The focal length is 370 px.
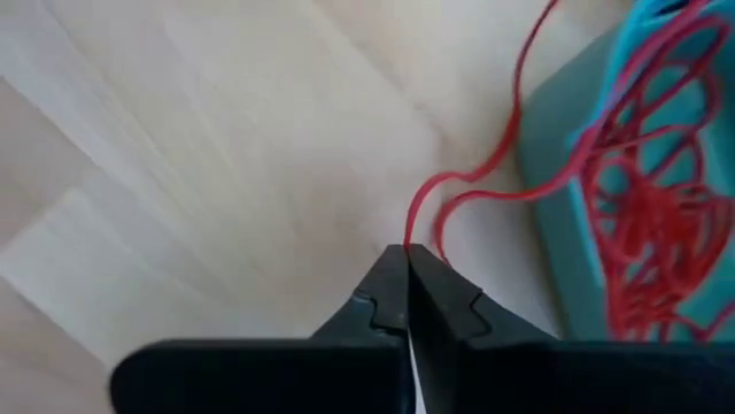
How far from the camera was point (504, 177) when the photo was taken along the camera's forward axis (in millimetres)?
158

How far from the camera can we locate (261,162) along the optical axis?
5.75 inches

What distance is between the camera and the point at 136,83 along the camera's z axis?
14.1 cm

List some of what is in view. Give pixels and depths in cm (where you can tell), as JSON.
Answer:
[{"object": "teal basket", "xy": [559, 236], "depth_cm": 13.5}, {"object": "red rubber band", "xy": [412, 212]}]

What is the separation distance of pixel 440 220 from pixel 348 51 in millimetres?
78

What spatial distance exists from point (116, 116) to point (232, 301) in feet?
0.271

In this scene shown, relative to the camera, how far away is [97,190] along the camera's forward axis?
0.139 metres

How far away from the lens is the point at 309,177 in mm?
148

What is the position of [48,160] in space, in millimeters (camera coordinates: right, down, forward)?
(-117, -17, 137)

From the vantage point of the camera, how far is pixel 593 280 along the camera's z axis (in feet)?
0.395

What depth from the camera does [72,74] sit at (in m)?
0.138

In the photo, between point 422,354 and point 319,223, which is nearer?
point 422,354

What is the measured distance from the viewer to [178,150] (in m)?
0.142

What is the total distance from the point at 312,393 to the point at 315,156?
0.392 feet

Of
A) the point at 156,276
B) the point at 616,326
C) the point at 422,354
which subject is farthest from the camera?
the point at 156,276

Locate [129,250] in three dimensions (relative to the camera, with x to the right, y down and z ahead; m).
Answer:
(-0.090, 0.016, 0.140)

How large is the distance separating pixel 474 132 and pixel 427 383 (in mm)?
106
